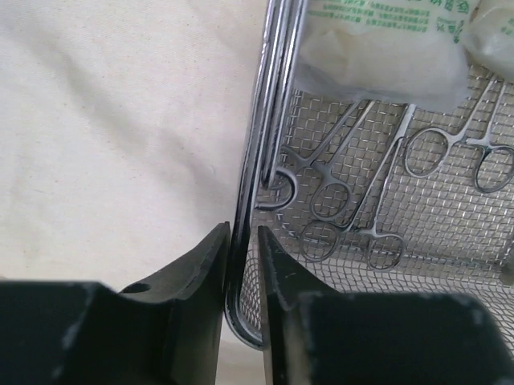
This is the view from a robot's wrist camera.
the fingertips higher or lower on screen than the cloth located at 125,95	lower
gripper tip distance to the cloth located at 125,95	93 mm
